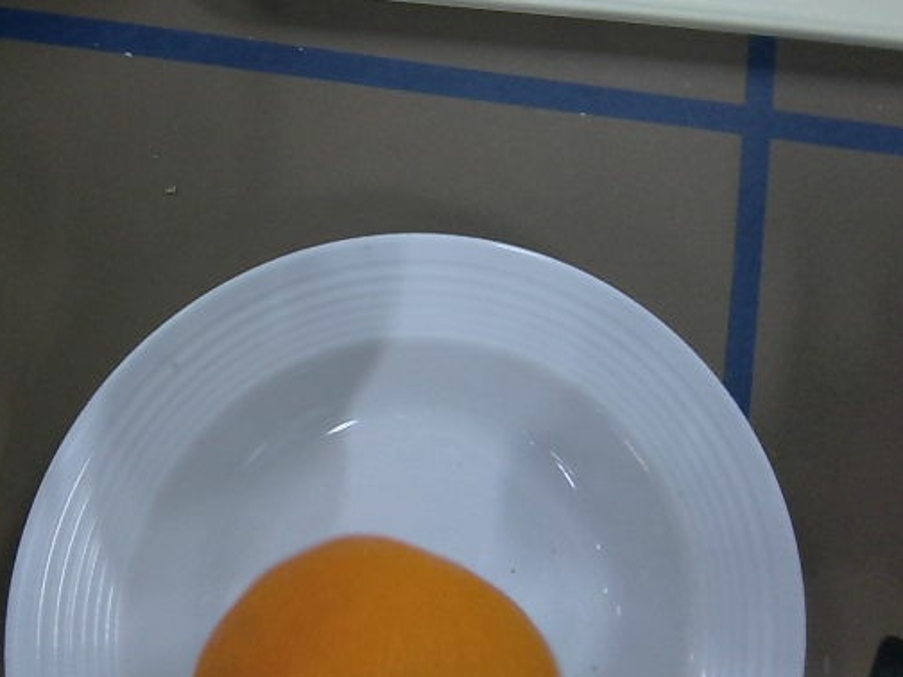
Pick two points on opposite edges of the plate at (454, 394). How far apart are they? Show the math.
Physical size ≈ 20.6 cm
Edges: (45, 475), (773, 475)
Size in pixels = 773 - 45 = 728 px
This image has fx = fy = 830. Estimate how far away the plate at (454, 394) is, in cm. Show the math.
Distance = focal length × physical size / size in pixels = 830 × 20.6 / 728 = 23.5 cm
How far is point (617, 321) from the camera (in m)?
0.241
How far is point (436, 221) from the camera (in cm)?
27.4
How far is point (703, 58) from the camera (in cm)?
28.3
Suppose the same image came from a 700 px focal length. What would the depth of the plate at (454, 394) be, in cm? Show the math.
Distance = focal length × physical size / size in pixels = 700 × 20.6 / 728 = 19.8 cm
